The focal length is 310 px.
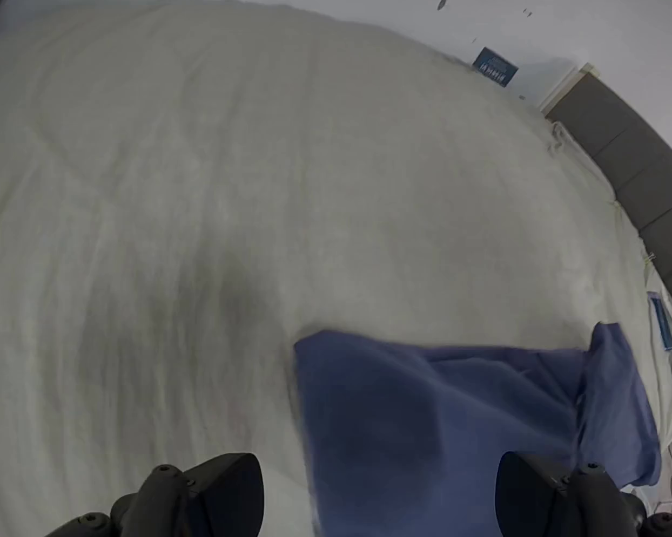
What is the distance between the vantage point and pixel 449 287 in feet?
0.771

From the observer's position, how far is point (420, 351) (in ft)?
0.621

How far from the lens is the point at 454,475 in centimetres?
14.0

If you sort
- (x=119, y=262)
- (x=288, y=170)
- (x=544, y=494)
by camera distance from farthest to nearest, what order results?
(x=288, y=170)
(x=119, y=262)
(x=544, y=494)

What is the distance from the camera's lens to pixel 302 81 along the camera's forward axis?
1.121 ft

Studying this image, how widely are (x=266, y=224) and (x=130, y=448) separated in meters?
0.156

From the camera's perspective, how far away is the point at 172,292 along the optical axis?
0.158 metres

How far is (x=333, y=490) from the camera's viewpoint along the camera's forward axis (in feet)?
0.418

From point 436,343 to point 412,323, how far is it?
0.075ft

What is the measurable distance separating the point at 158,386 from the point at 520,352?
0.824 feet

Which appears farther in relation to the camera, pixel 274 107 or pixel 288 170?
pixel 274 107

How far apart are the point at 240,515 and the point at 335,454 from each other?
74mm

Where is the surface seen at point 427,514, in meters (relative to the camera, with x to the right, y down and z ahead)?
(0.047, 0.134, 0.125)

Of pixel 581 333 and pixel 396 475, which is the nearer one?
pixel 396 475

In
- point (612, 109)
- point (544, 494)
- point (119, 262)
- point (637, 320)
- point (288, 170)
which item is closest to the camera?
point (544, 494)

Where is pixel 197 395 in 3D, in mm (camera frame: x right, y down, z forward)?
(-71, 60, 134)

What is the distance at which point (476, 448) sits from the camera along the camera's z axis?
0.152 meters

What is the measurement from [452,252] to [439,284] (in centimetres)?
4.4

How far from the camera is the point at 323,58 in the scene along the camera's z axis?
0.416 metres

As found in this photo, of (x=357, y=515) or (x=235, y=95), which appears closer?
(x=357, y=515)

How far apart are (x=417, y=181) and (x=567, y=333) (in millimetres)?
237

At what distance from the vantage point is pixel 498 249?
0.292m

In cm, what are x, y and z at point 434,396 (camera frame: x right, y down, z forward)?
(5.6, 7.4, 16.1)
